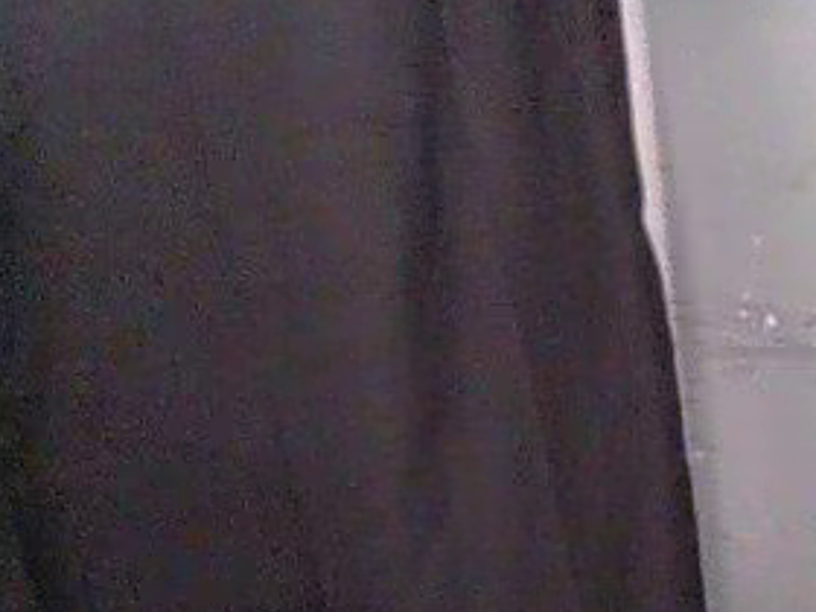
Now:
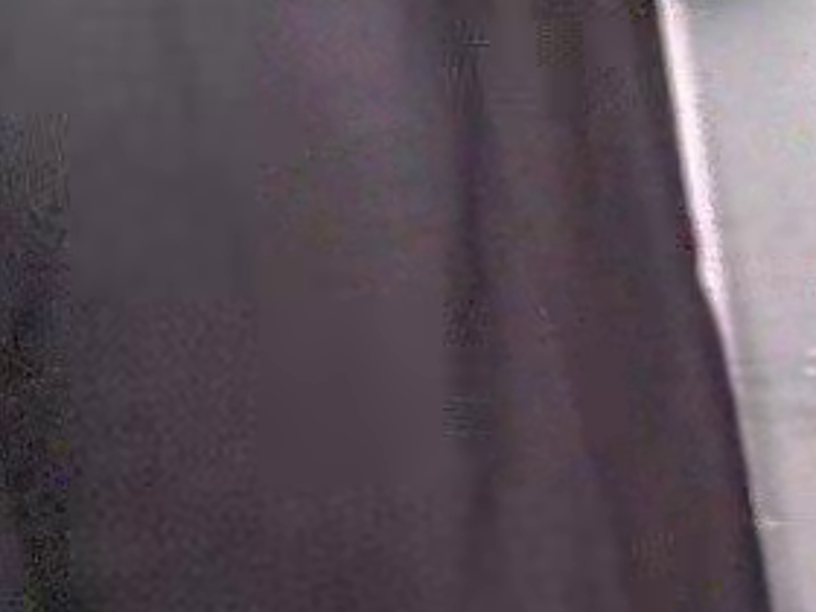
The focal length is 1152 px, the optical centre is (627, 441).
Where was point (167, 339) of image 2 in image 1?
[134, 258]
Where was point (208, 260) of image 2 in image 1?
[176, 184]
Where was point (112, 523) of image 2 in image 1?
[77, 433]
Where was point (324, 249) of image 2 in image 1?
[288, 177]
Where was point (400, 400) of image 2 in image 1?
[356, 326]
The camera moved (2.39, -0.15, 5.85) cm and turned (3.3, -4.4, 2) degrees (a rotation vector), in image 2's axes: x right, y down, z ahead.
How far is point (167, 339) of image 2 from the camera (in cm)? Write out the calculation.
Same point in image 1: (134, 258)
Lens distortion: small
With the camera's turn undone = (134, 258) rotated by (-3.3, 4.4, -2) degrees = (234, 345)
Disparity in x = 234 - 167 = 67 px
Pixels from centre = 234 - 627 = -393 px
Depth = (focal length * move right - pixels from centre * move ahead) / disparity = (1152 * 2.39 - (-393) * 5.85) / 67 = (2753.28 - (-2299.05)) / 67 = 5052.33 / 67 = 75.4 cm
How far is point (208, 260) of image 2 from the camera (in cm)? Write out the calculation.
Same point in image 1: (176, 184)
Lens distortion: small
With the camera's turn undone = (176, 184) rotated by (-3.3, 4.4, -2) degrees = (272, 272)
Disparity in x = 272 - 208 = 64 px
Pixels from centre = 272 - 627 = -355 px
Depth = (focal length * move right - pixels from centre * move ahead) / disparity = (1152 * 2.39 - (-355) * 5.85) / 64 = (2753.28 - (-2076.75)) / 64 = 4830.03 / 64 = 75.5 cm
